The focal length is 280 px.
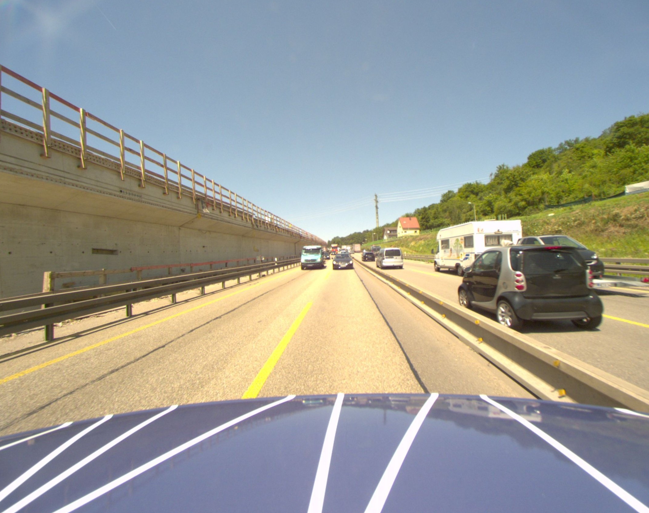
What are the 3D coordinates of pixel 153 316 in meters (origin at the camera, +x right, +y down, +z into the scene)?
(-4.88, 1.73, 8.32)

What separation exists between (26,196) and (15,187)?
0.66 m

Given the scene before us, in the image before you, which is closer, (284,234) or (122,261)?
(122,261)

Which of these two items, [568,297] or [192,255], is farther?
[192,255]

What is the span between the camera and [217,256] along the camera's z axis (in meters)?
21.8

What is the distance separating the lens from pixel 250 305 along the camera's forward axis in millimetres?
9310

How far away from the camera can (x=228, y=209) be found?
2140 cm

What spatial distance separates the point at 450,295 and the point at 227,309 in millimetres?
7547

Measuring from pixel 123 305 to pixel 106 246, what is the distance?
20.6ft

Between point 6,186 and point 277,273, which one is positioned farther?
point 277,273

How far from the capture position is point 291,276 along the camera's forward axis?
66.2ft

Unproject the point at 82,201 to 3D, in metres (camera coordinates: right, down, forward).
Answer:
(-8.26, -1.89, 10.05)

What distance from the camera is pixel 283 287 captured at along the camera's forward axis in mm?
14031

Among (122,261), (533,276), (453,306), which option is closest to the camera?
(533,276)

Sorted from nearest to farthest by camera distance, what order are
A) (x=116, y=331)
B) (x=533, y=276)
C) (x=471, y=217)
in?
(x=533, y=276), (x=116, y=331), (x=471, y=217)

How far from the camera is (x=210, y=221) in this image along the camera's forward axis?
18607mm

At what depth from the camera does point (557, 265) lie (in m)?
3.70

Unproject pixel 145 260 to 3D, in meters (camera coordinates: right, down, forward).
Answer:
(-8.69, 0.17, 14.15)

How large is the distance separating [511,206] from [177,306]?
7059 centimetres

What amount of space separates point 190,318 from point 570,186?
74.0m

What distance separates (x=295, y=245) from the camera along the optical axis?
5547cm

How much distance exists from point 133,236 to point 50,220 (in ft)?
12.0

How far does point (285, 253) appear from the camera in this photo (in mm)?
46382
